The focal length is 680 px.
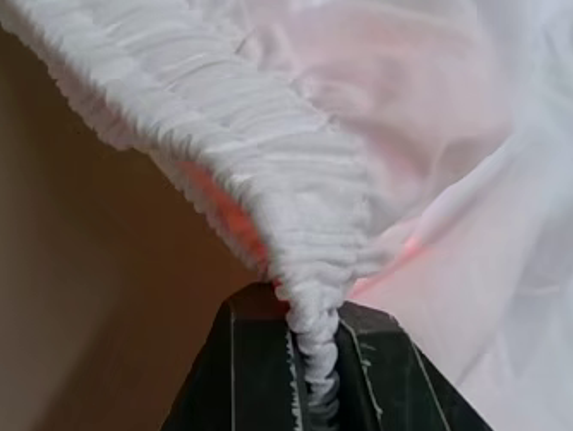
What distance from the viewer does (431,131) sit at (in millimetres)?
123

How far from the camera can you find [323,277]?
75 millimetres

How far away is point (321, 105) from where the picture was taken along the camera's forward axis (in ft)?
0.365

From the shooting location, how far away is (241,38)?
0.107 meters

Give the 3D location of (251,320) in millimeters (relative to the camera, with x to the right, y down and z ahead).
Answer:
(-4, 11, 71)

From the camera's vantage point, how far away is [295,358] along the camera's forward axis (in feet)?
0.224

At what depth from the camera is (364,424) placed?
0.063 metres

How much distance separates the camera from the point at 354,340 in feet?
0.230

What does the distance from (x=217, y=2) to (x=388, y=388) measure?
6.6cm

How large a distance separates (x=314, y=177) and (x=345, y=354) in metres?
0.025

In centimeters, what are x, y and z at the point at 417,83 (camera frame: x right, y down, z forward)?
(2.3, -2.3, 12.3)

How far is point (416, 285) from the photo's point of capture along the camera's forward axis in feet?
0.389

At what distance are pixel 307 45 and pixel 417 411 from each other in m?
0.068

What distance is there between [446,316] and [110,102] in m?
0.072

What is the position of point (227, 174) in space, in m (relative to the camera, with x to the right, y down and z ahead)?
(-0.007, -0.005, 0.076)

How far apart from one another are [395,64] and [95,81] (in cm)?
6.0

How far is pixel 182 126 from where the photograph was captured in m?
0.079
